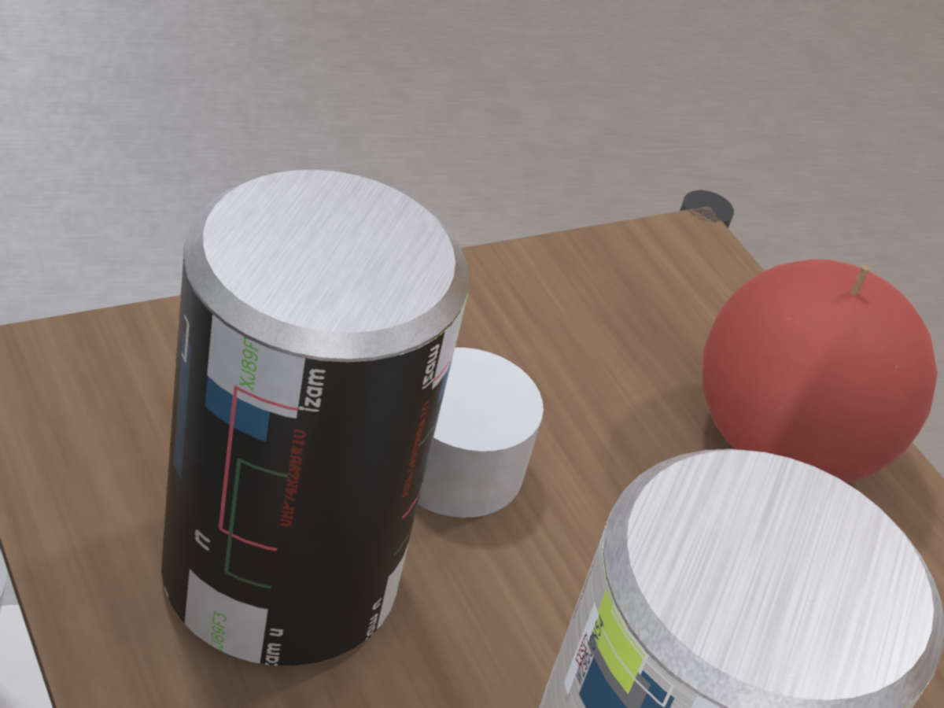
<question>Would the cap at (481, 436) be farther from the viewpoint than the can at (304, 410)?
A: Yes B: No</question>
<answer>A: Yes</answer>
<question>Depth estimate for the surface at (939, 463), please.
A: 2.06 meters B: 3.16 meters</question>
<answer>A: 2.06 meters</answer>
<question>Determine whether the surface at (823, 108) is positioned farther from the camera than the surface at (369, 488).
A: No B: Yes</question>
<answer>B: Yes</answer>
<question>Along the viewing direction, how far away is the surface at (548, 9)?
A: 7.38 meters B: 12.09 meters C: 4.51 meters D: 2.75 meters</question>
<answer>D: 2.75 meters</answer>
<question>Is the surface at (369, 115) nearer than 1 meter to the camera or not?
A: No B: Yes</question>
<answer>A: No</answer>
